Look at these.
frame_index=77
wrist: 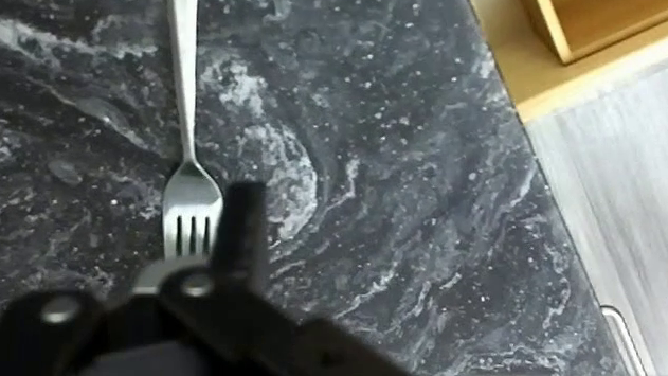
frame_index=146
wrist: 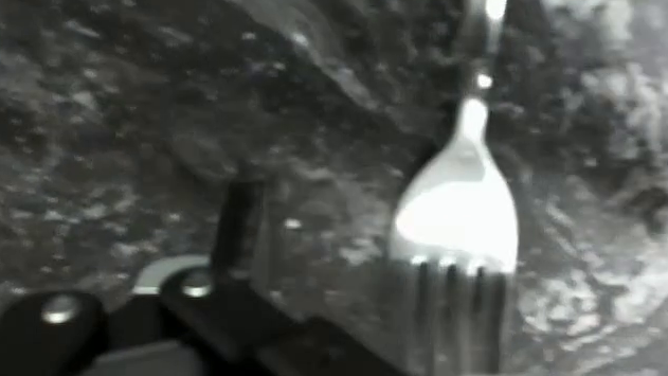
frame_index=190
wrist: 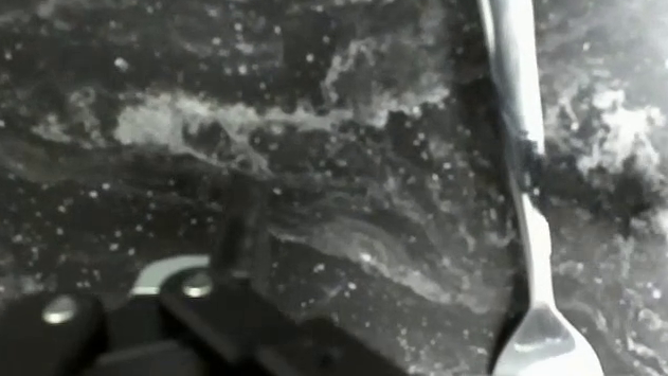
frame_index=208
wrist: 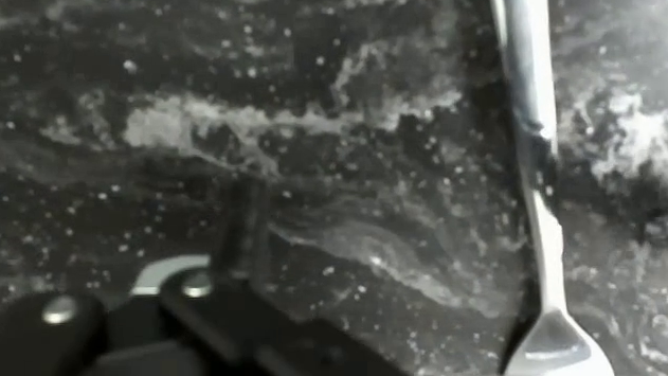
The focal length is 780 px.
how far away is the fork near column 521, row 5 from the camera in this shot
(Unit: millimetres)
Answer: Roughly 143 mm
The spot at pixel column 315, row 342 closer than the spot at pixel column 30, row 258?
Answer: Yes
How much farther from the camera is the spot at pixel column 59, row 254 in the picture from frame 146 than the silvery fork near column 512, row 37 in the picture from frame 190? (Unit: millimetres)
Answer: 27 mm
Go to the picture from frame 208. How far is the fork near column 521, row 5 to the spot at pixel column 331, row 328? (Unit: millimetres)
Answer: Roughly 76 mm
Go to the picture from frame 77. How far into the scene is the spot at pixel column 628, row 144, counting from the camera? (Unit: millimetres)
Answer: Roughly 1368 mm
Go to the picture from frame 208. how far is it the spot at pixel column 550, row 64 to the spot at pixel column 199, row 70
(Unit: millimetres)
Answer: Roughly 69 mm
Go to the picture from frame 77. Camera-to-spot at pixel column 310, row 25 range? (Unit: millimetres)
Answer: Roughly 312 mm
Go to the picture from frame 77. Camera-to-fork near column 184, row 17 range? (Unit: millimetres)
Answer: Roughly 303 mm
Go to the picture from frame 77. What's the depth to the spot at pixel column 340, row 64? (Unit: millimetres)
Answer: Roughly 321 mm
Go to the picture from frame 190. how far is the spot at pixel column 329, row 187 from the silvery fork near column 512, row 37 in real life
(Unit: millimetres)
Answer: Roughly 48 mm
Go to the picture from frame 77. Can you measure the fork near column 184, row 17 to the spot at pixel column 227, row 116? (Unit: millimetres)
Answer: Roughly 48 mm
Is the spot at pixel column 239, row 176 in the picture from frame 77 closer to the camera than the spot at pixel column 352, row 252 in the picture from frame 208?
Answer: No
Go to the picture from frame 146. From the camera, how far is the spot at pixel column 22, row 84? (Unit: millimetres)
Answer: Roughly 160 mm
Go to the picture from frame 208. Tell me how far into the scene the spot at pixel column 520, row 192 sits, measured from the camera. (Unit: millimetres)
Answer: Roughly 163 mm
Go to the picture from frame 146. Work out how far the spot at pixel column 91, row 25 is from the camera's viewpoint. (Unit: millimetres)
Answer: Roughly 155 mm
